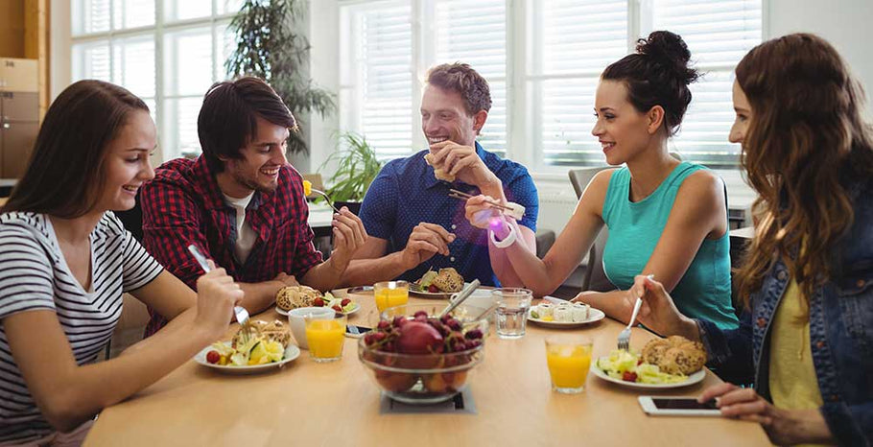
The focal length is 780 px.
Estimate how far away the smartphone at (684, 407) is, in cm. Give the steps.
Opposite edges: (639, 406), (718, 407)
Real size parallel to the image plane ≈ 12.4 cm
Size in the image = √((718 - 639)² + (407 - 406)²) = 79 px
Distance = focal length × real size / size in the image = 780 × 12.4 / 79 = 122.4 cm
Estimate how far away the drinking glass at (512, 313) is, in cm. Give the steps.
Opposite edges: (512, 288), (512, 339)
Real size parallel to the image plane ≈ 11.2 cm
Size in the image = 339 - 288 = 51 px
Distance = focal length × real size / size in the image = 780 × 11.2 / 51 = 171.3 cm
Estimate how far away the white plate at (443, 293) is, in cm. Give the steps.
Opposite edges: (409, 287), (467, 286)
Real size parallel to the image plane ≈ 16.0 cm
Size in the image = √((467 - 409)² + (287 - 286)²) = 58 px
Distance = focal length × real size / size in the image = 780 × 16.0 / 58 = 215.2 cm
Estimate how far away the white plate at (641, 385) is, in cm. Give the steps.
Opposite edges: (590, 367), (702, 381)
Real size parallel to the image plane ≈ 19.4 cm
Size in the image = √((702 - 590)² + (381 - 367)²) = 113 px
Distance = focal length × real size / size in the image = 780 × 19.4 / 113 = 133.9 cm
